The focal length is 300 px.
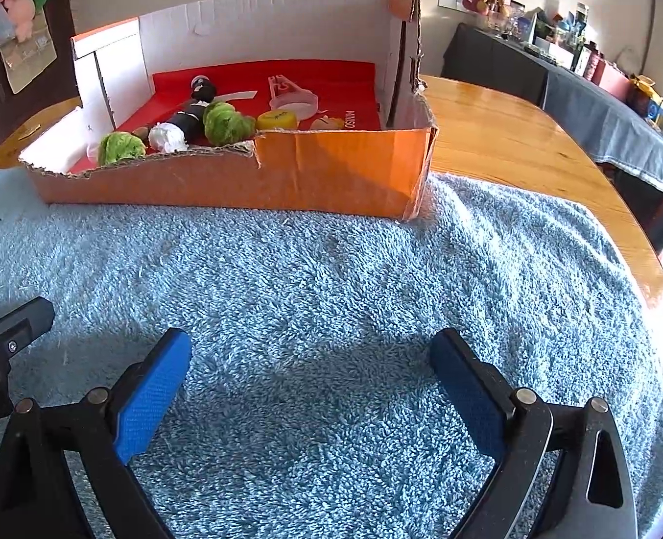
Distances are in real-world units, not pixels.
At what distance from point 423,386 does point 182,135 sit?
0.633 feet

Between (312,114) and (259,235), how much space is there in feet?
0.43

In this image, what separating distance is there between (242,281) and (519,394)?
10.9cm

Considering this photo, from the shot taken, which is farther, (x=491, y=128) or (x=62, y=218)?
(x=491, y=128)

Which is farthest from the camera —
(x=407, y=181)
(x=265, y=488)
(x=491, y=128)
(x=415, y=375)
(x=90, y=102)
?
(x=491, y=128)

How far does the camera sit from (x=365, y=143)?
0.11 meters

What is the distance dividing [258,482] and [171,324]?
69mm

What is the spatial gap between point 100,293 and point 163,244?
4.1 cm

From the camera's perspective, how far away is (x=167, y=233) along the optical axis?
0.14m

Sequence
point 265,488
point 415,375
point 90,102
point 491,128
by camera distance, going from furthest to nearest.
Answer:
point 491,128 → point 90,102 → point 415,375 → point 265,488

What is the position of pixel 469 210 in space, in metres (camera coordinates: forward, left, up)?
(0.152, -0.077, 0.031)

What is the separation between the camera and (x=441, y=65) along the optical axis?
1.01m

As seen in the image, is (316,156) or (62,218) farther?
(62,218)

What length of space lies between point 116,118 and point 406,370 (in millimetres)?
282

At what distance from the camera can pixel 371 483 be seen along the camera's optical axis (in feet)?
0.25

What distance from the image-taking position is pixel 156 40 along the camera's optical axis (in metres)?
0.20

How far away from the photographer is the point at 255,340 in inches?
4.19

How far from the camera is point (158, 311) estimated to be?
110mm

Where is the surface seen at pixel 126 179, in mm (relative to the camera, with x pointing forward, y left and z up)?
(129, 109, 47)

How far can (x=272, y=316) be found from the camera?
0.11m

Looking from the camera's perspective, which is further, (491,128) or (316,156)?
(491,128)

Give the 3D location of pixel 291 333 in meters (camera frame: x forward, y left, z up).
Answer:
(0.109, 0.015, -0.024)

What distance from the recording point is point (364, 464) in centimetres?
8.1
